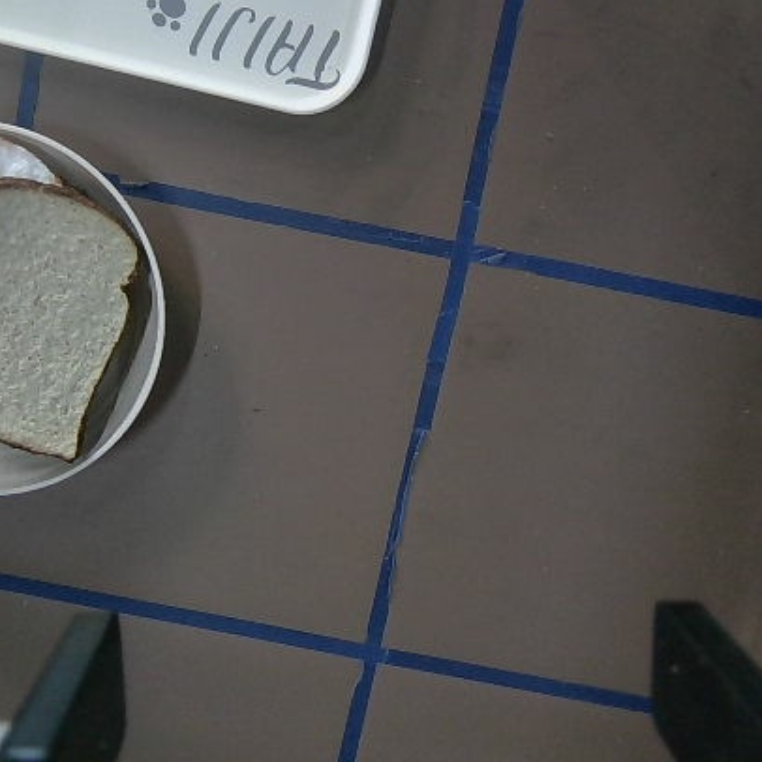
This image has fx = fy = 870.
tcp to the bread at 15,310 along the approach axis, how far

~30.2cm.

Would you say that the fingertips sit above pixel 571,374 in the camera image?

No.

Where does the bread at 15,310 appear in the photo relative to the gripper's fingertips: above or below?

Above.

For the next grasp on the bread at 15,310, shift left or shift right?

Left.

